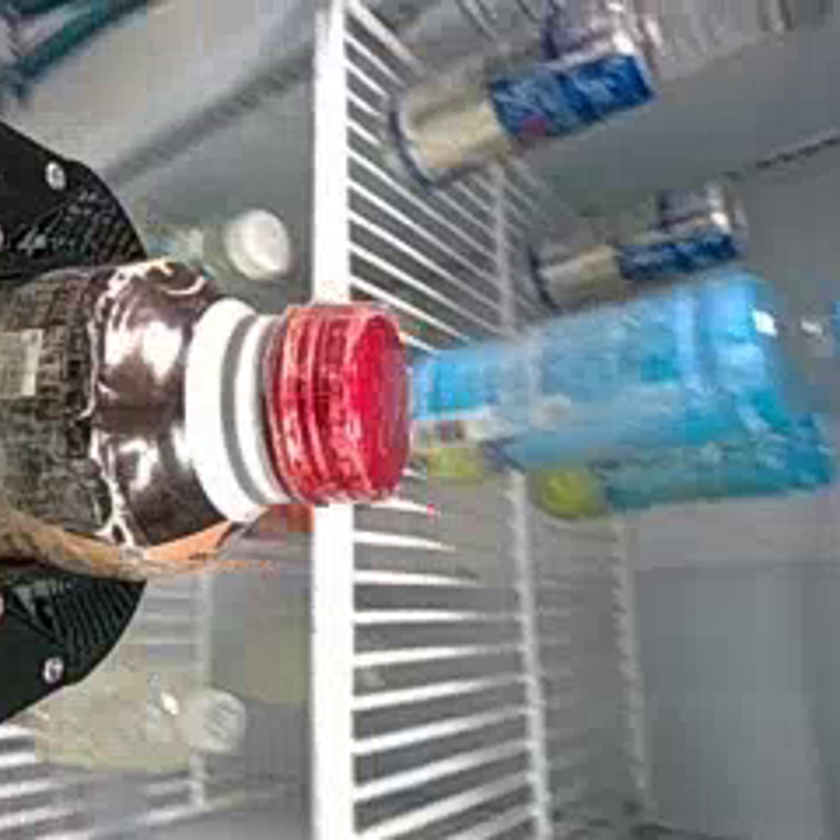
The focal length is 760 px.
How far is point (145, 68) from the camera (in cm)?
47.3
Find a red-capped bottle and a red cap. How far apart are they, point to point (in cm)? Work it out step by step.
Red-capped bottle: pixel (68, 418), depth ≈ 12.7 cm
Red cap: pixel (337, 362), depth ≈ 13.5 cm
Offset across the image ≈ 4.6 cm
Depth offset = 13.5 - 12.7 = 0.8 cm
Straight-line distance = √(offset across the image² + depth offset²) = √(4.6² + 0.8²) = 4.7 cm
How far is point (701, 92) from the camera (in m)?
0.494
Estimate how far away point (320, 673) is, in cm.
30.1
